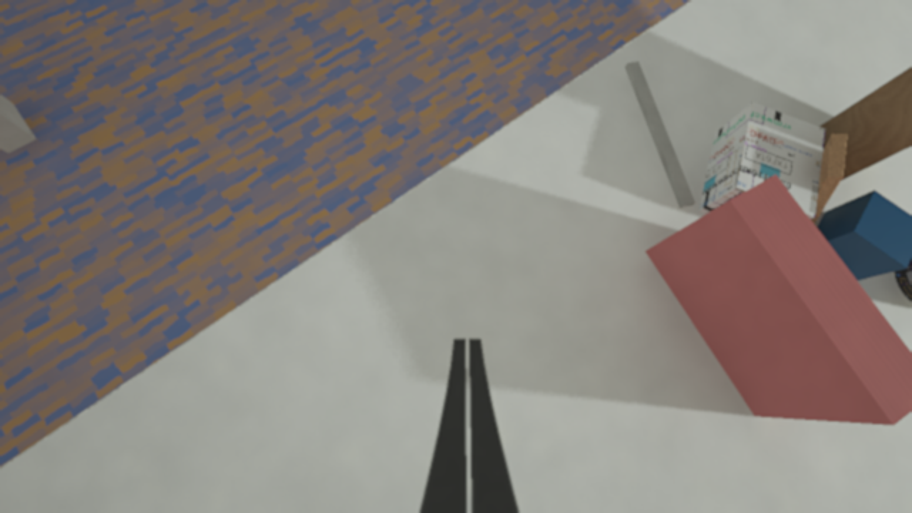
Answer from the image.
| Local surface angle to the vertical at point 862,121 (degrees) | 0° |
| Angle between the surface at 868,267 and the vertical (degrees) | 0° |
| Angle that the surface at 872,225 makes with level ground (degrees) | 0° |
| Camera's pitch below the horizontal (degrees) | 72° |
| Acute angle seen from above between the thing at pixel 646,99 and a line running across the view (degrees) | 77° |
